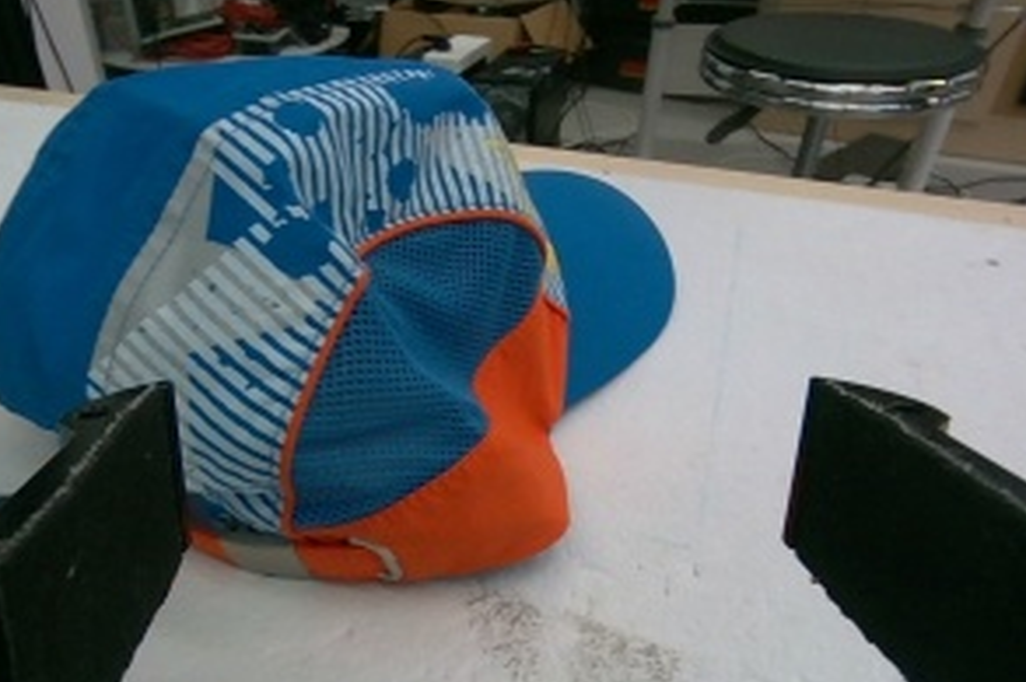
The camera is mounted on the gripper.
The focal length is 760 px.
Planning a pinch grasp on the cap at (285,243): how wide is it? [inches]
5.9
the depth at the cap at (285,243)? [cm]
15.5
